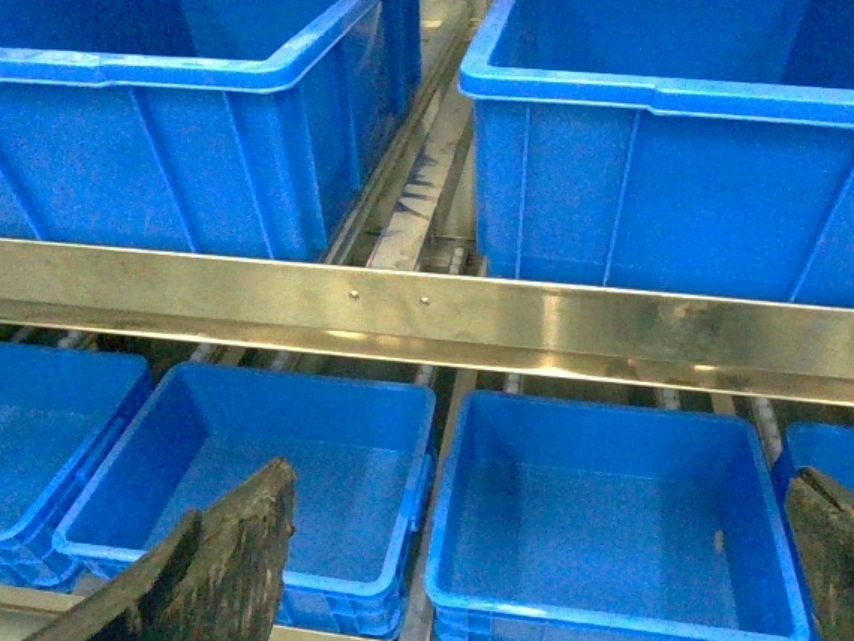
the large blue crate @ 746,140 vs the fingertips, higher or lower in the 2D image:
higher
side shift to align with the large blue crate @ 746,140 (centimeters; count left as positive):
-15.6
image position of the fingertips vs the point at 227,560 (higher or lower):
higher
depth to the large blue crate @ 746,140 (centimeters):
36.3
